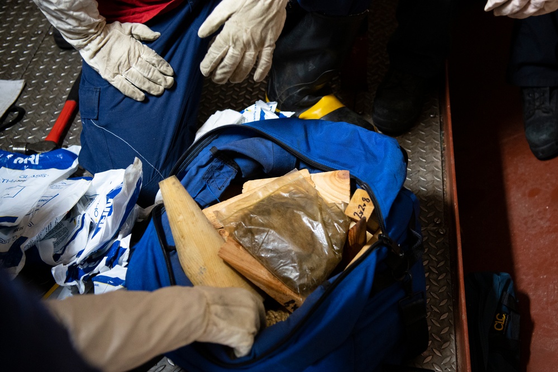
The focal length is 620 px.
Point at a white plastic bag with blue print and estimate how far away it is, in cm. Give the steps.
Location: (94, 227)
Opposite edges: (56, 281), (139, 161)
Apparent span = √((139 − 56)² + (281 − 161)²) = 146 px
Real span ≈ 31.7 cm
Depth = focal length × real span / apparent span = 620 × 31.7 / 146 = 134.6 cm
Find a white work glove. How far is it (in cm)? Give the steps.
Location: (156, 323)
Opposite edges: (66, 328), (263, 314)
Apparent span = √((263 − 66)² + (328 − 314)²) = 197 px
Real span ≈ 29.3 cm
Depth = focal length × real span / apparent span = 620 × 29.3 / 197 = 92.2 cm
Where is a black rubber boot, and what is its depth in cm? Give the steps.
Location: (313, 66)
Opposite edges: (309, 118), (316, 13)
Apparent span = √((316 − 309)² + (118 − 13)²) = 105 px
Real span ≈ 27.0 cm
Depth = focal length × real span / apparent span = 620 × 27.0 / 105 = 159.4 cm
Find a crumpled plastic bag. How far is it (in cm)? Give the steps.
Location: (289, 231)
Opposite edges: (241, 199), (338, 263)
Apparent span = √((338 − 241)² + (263 − 199)²) = 116 px
Real span ≈ 22.4 cm
Depth = focal length × real span / apparent span = 620 × 22.4 / 116 = 119.7 cm
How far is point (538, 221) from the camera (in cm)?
173.6
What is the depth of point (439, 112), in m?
1.737
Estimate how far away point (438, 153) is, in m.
1.663
